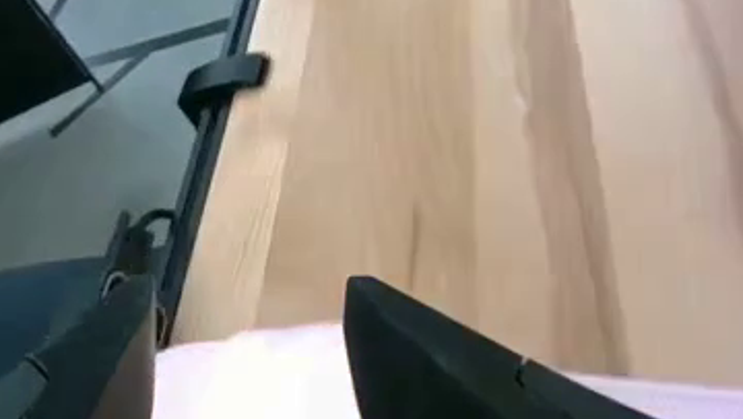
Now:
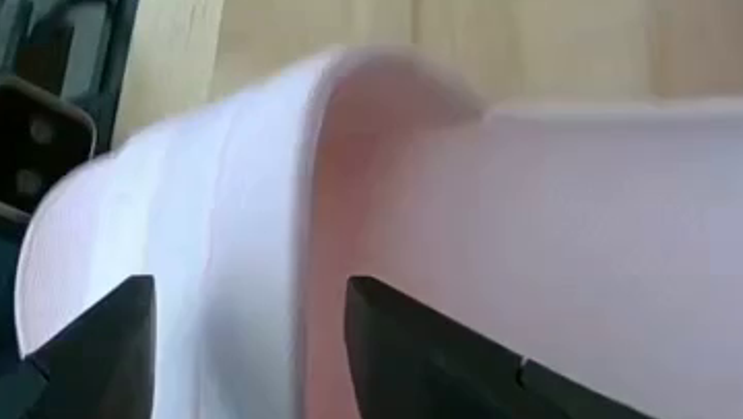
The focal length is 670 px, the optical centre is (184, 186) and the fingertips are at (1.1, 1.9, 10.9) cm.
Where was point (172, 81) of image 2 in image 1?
[226, 293]
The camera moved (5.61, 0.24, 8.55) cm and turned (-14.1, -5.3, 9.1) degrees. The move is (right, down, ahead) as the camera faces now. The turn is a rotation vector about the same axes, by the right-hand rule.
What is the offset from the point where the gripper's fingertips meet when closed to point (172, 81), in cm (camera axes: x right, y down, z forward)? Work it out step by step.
Match in image 1: (226, 293)
Lens distortion: small
Corrected for the turn = (226, 293) rotated by (14.1, 5.3, -9.1) degrees = (292, 115)
Parallax in x = 292 - 172 = 120 px
Pixels from centre = 292 - 184 = 108 px
Depth = (focal length × move right - pixels from centre × move ahead) / parallax = (670 × 5.61 - 108 × 8.55) / 120 = (3758.7 - 923.4) / 120 = 2835.3 / 120 = 23.6 cm
Right of the camera = (x - centre x) × depth / focal length = (172 - 184) × 23.6 / 670 = -0.4 cm
Down from the camera = (y - centre y) × depth / focal length = (81 - 186) × 23.6 / 670 = -3.7 cm
From the fingertips = (right, down, depth) - fingertips = (-0.4, -3.7, 23.6) - (1.1, 1.9, 10.9) = (-1.5, -5.6, 12.7) cm
Between the fingers? no
